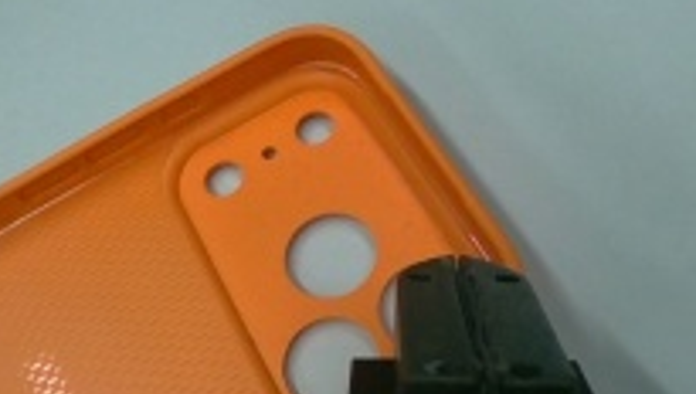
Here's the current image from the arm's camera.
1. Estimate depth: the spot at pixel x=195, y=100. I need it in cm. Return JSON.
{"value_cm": 15.4}
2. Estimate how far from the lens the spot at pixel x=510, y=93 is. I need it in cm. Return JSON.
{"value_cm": 14.6}
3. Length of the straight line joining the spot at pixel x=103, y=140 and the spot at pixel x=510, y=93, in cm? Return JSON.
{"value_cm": 8.2}
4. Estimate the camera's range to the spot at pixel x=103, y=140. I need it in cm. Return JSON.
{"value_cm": 15.1}
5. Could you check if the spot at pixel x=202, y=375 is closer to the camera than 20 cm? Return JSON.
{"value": true}
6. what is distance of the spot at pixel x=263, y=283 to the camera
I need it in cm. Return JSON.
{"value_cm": 13.5}
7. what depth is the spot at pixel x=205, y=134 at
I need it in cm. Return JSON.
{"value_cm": 15.3}
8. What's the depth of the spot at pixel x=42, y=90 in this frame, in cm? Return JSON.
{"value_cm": 16.7}
